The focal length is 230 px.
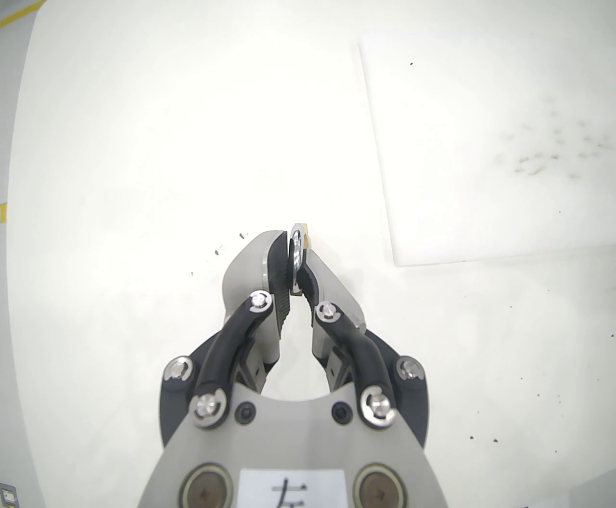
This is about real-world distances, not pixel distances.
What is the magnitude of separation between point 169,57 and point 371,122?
0.612 feet

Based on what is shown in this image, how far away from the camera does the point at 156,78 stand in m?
0.190

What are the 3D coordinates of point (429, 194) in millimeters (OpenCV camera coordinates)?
(99, -45, 171)

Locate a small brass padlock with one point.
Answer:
(306, 236)

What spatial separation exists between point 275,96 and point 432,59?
134mm

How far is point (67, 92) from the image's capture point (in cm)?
19.5

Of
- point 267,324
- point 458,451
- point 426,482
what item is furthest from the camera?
point 458,451

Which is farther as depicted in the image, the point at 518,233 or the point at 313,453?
the point at 518,233

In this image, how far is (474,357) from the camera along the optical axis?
163 millimetres

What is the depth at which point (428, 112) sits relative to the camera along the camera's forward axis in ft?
0.575

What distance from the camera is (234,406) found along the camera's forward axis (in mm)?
60

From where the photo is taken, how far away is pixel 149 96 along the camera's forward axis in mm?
189

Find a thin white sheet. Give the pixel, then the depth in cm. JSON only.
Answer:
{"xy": [481, 144], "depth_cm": 17.1}

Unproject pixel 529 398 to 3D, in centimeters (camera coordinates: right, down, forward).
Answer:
(17.6, 11.1, 15.9)

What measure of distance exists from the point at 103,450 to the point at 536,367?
0.350 meters

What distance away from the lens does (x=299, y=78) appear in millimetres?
183

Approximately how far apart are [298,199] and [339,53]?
129 millimetres

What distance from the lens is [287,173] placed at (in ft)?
0.584

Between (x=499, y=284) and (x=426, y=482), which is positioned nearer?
(x=426, y=482)
